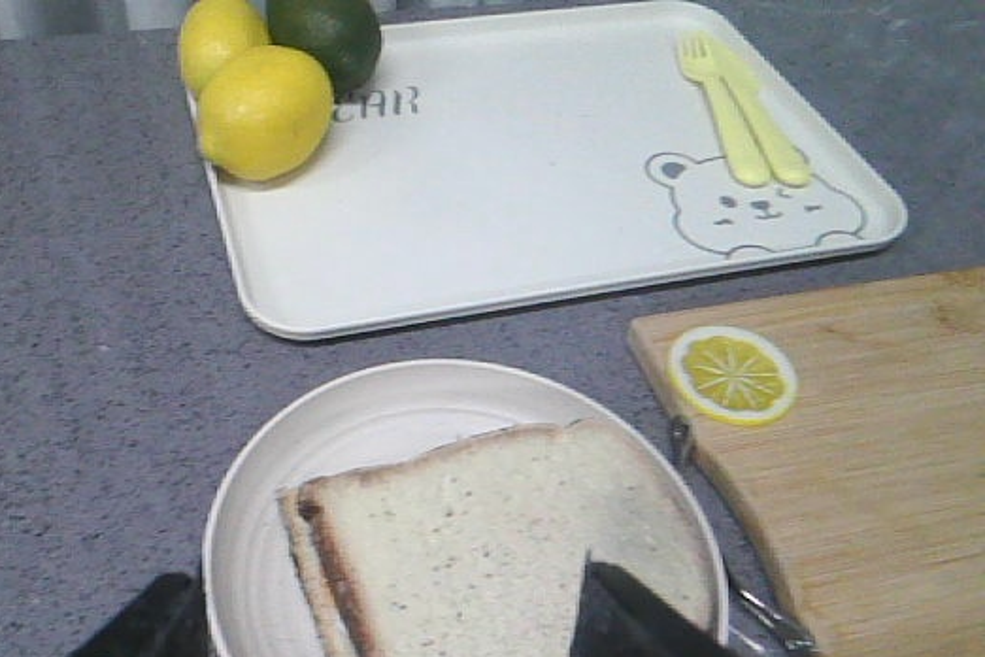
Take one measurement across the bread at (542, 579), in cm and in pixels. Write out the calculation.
True span ≈ 15.0 cm
Edges: (329, 655), (695, 525)
Span in pixels = sqrt((695 - 329)^2 + (655 - 525)^2) = 388 px
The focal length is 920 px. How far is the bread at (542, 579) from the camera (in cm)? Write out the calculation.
Distance = focal length * true span / span in pixels = 920 * 15.0 / 388 = 35.6 cm
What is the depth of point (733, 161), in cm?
55.0
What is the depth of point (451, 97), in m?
0.588
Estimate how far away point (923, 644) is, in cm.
35.5
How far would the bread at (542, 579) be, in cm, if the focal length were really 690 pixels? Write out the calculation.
Distance = focal length * true span / span in pixels = 690 * 15.0 / 388 = 26.7 cm
